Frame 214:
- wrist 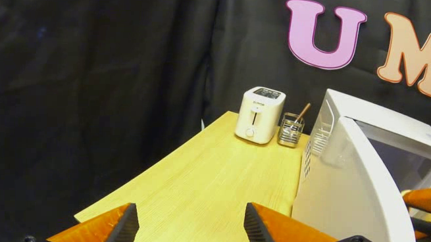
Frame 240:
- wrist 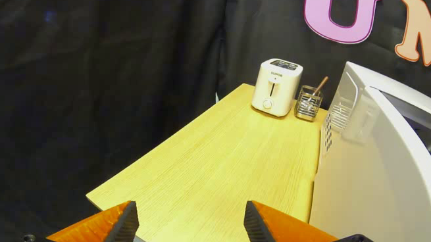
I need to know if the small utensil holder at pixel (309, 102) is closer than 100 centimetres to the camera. yes
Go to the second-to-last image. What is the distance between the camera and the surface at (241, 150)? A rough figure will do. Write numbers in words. sixty centimetres
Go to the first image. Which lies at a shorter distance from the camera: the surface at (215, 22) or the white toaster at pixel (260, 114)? the white toaster at pixel (260, 114)
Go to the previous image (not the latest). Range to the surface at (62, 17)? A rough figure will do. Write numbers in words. thirty-one centimetres
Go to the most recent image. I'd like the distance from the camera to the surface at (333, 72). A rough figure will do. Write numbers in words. sixty-eight centimetres
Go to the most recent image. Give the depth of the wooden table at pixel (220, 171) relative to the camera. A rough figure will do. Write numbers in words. thirty-eight centimetres
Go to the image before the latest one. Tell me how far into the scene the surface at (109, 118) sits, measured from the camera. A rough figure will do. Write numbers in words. fifty-two centimetres
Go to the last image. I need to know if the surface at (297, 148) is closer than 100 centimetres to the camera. yes
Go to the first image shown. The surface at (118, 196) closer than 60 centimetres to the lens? yes
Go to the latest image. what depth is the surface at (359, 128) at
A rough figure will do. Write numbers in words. twenty-six centimetres
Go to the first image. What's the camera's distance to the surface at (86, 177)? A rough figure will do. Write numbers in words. fifty centimetres
